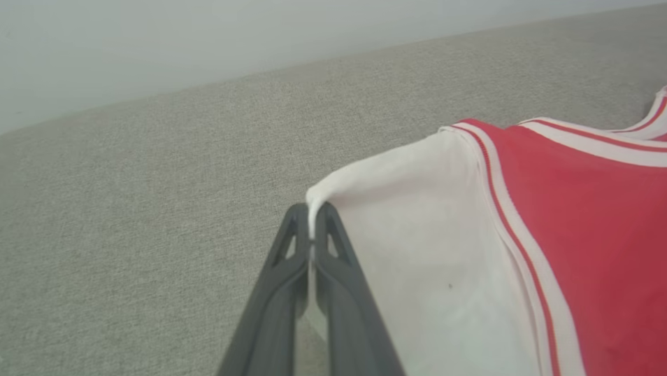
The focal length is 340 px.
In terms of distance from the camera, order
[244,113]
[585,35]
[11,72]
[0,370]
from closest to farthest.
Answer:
[0,370], [244,113], [585,35], [11,72]

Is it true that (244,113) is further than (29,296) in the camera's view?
Yes

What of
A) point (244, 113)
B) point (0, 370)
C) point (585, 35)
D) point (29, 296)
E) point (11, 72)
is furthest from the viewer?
point (11, 72)

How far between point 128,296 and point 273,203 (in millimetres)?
103

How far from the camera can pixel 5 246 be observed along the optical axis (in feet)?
0.744

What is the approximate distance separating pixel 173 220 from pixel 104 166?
0.333 feet

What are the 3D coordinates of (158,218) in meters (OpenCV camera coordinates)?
(-0.121, 0.021, 0.231)

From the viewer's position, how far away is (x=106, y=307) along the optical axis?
19.1 centimetres

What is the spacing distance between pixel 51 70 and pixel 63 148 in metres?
0.227

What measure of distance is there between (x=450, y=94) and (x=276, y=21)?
0.959 ft

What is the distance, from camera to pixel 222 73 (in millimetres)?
504

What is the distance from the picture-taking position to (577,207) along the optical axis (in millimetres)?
191

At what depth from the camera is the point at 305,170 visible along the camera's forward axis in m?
0.249

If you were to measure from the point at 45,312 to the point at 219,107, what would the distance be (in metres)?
0.212

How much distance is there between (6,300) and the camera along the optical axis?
0.199 meters

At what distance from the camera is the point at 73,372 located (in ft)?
0.552

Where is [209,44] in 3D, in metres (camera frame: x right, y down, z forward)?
(-0.175, -0.202, 0.473)

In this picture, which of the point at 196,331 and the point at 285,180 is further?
the point at 285,180

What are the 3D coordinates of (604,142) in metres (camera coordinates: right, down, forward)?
(0.177, -0.030, 0.222)

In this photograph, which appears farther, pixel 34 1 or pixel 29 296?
pixel 34 1

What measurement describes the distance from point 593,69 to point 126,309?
16.67 inches

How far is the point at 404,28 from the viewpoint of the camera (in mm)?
527

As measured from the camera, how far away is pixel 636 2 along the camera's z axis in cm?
59.4
